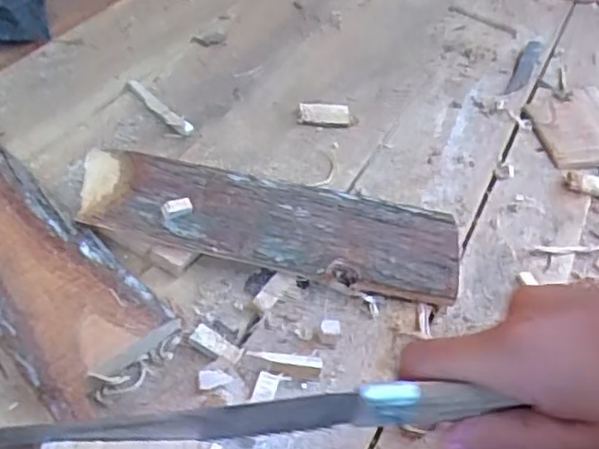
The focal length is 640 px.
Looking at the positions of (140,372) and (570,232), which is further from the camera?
(570,232)

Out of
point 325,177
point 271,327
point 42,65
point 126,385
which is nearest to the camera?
point 126,385

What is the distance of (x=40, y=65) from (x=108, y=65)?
0.192 feet

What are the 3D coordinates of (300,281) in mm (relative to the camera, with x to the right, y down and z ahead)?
(0, 36, 407)

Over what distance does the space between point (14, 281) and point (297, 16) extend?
446 millimetres

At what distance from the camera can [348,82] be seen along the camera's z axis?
1.888ft

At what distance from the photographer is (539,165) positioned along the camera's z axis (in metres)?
0.53

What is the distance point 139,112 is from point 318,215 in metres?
0.20

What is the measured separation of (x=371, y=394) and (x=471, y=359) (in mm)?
38

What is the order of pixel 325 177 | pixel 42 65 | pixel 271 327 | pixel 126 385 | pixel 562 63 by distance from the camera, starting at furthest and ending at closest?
pixel 562 63 → pixel 42 65 → pixel 325 177 → pixel 271 327 → pixel 126 385

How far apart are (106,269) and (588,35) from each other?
1.823 feet

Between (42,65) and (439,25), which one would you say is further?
(439,25)

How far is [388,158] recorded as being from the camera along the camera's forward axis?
1.698 ft

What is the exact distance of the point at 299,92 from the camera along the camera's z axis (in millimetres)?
559

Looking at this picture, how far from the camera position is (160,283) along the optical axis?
1.337 feet

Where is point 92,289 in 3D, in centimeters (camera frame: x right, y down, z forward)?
(-11.9, 3.7, 36.6)

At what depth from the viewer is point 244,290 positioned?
402 millimetres

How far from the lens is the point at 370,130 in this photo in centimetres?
53.7

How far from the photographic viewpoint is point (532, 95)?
1.944ft

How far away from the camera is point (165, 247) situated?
0.40 metres

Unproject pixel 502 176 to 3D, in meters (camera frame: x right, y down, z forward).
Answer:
(0.159, -0.038, 0.514)

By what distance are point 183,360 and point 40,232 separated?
0.12m

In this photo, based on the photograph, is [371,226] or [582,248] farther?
[582,248]
